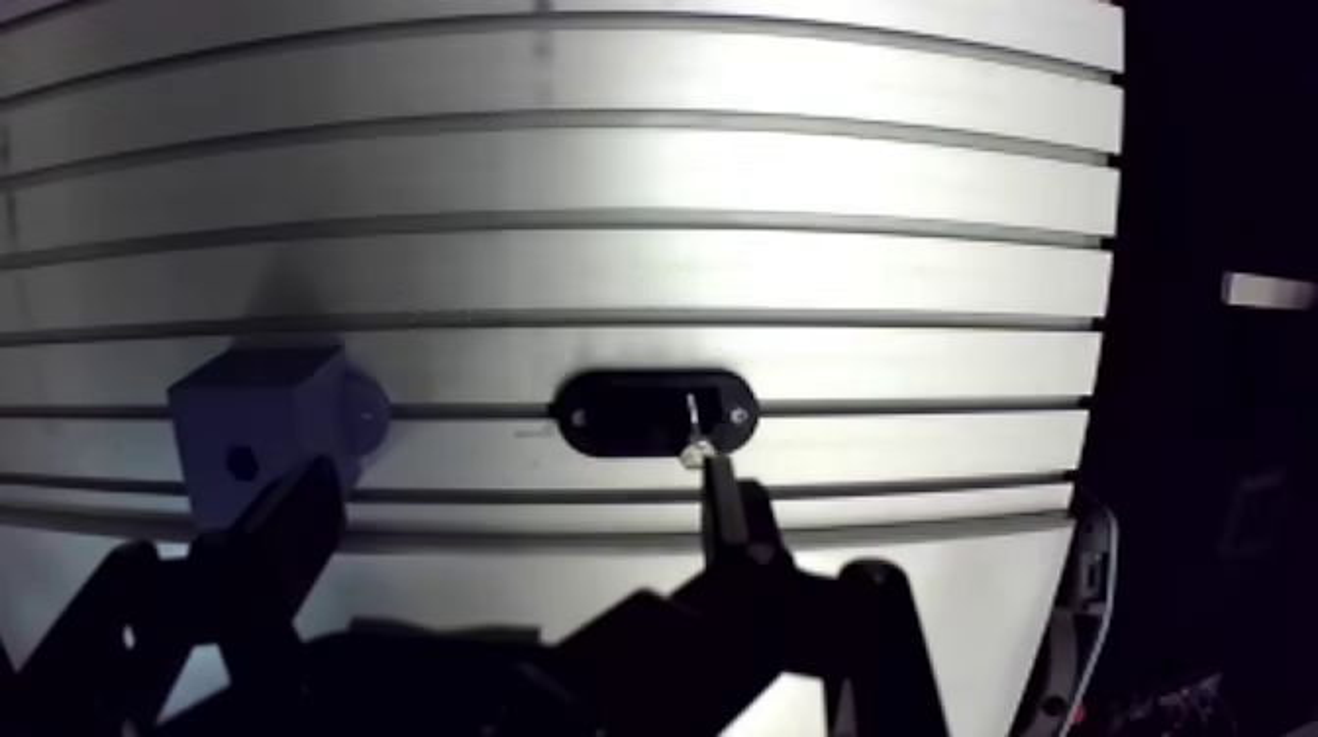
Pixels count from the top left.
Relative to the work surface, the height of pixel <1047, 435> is 0.0 inches.
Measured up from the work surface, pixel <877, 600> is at 10.9 inches.
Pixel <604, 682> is 11.6 inches above the work surface.
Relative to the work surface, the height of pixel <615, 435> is 0.6 inches.
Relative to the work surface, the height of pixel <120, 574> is 10.7 inches.
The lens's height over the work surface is 14.6 inches.
